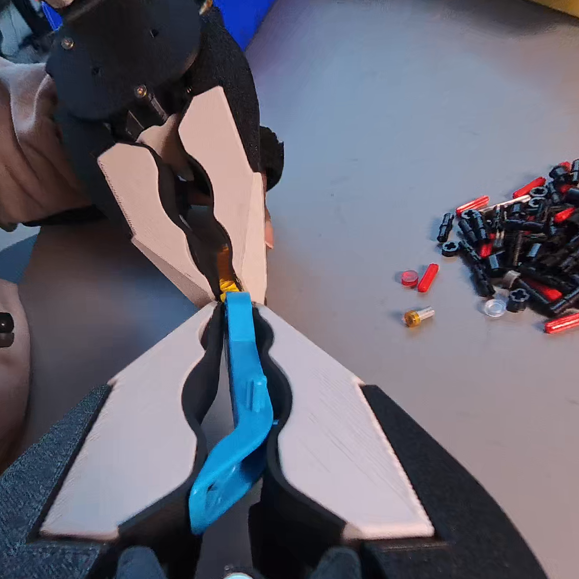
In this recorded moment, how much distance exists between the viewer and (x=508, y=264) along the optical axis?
19.1 cm

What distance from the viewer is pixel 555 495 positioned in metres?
0.135

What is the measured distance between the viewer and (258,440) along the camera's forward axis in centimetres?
7.5

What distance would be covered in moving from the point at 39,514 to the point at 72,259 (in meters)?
0.297

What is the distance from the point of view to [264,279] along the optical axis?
0.176 meters

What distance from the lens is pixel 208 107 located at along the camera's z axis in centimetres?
17.9

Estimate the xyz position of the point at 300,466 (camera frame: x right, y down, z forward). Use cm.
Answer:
(0.2, 3.4, 7.1)

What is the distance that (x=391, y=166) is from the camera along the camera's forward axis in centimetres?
26.9

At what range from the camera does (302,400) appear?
88mm

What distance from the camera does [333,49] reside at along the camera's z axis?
0.395 m

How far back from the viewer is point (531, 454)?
145mm

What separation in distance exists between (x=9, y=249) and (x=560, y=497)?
0.460m

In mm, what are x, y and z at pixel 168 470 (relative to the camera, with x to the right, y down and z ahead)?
(-23, 34, 67)

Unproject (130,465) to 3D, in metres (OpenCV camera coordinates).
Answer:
(-0.030, 0.033, 0.067)

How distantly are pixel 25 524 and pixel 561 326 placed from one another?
0.190 m

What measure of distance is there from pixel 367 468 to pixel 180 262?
0.125 metres
